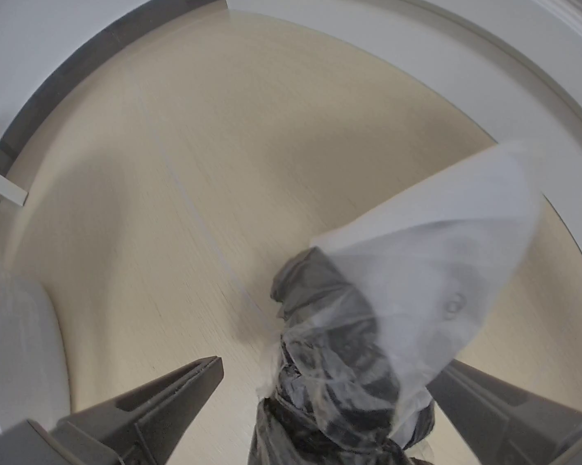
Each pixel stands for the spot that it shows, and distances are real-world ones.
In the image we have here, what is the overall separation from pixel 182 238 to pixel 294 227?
0.077m

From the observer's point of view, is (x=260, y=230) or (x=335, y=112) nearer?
(x=260, y=230)

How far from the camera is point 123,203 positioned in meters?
0.160

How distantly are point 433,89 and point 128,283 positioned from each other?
330 mm

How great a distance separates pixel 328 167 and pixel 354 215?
40 millimetres

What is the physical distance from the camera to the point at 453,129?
14.7 centimetres

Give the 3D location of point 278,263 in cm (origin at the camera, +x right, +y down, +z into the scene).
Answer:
(-0.7, 1.8, 12.4)

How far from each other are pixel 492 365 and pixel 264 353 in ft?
0.481

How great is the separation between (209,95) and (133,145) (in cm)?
9.2

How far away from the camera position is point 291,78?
0.620 feet

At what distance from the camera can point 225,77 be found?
20.5 cm

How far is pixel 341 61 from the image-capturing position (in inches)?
7.69

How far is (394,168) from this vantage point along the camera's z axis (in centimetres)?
13.8

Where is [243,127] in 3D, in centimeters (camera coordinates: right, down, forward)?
(-4.1, -8.8, 16.9)

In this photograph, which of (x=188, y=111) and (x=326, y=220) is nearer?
(x=326, y=220)

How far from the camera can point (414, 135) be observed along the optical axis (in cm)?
14.7

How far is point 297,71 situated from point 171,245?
0.204 metres

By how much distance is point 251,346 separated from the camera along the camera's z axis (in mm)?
108

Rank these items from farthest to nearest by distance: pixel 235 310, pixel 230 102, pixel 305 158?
pixel 230 102 → pixel 305 158 → pixel 235 310

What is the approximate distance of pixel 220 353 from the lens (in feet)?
0.358

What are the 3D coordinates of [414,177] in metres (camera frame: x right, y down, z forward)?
(0.087, -0.041, 0.134)

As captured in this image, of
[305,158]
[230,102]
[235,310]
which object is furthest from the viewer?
[230,102]
